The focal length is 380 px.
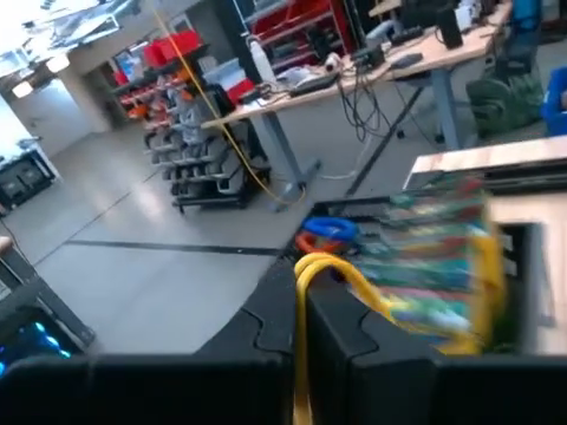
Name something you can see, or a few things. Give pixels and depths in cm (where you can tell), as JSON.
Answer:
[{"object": "yellow rubber band", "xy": [351, 274]}, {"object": "thin yellow strand", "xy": [299, 344]}, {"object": "box", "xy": [435, 253], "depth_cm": 24.8}]

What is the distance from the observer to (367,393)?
5.3 cm

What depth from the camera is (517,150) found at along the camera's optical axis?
0.714 meters

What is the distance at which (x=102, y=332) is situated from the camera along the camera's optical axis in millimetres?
2394

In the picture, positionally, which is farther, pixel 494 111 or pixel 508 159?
pixel 494 111

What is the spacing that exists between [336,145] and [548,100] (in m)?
1.717

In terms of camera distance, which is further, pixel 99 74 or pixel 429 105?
pixel 99 74

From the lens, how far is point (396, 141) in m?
2.947

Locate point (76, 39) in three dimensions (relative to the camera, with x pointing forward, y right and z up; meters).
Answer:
(4.817, -2.706, 2.258)

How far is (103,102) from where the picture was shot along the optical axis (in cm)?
530.5

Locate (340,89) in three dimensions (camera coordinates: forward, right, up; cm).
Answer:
(194.9, 28.5, 62.0)

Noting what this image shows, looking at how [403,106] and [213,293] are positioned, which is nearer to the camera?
[213,293]

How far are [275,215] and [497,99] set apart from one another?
155.0cm

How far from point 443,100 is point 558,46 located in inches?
65.35

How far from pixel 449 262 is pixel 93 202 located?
5.464 m

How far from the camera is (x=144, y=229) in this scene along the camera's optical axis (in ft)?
12.054

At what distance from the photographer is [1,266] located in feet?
6.766

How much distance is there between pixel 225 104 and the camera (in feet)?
8.517
